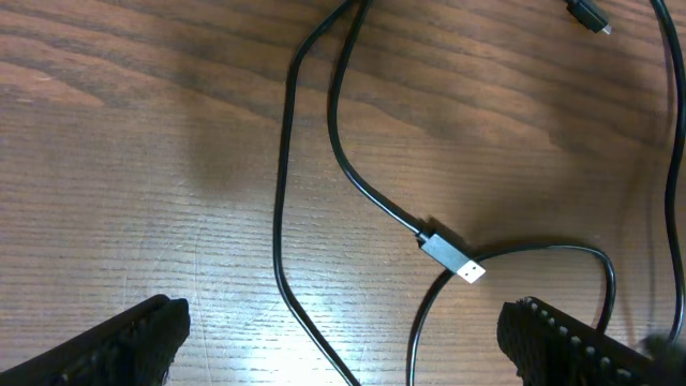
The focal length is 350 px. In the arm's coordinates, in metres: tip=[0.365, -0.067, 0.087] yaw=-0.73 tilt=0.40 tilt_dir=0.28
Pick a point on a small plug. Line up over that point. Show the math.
Small plug: pixel (592, 16)
Spot straight below the gripper: (304, 236)
Gap right in the picture ≈ 0.162 m
Gap up in the picture ≈ 0.122 m
Picture right, in the arm's axes = (cos(yaw), sin(yaw)) = (cos(-0.73), sin(-0.73)) = (0.745, -0.667)
Picture up, in the arm's axes = (-sin(yaw), cos(yaw)) = (0.667, 0.745)
Move = gap right * picture right + gap up * picture up = 0.162 * (0.745, -0.667) + 0.122 * (0.667, 0.745) = (0.202, -0.017) m
Goal = tip + move = (0.365, -0.067) + (0.202, -0.017) = (0.567, -0.084) m
Length of the move = sqrt(0.202^2 + (-0.017)^2) = 0.203 m
Lined up before moving (within 0.02 m)? 0.203 >= 0.02, so no
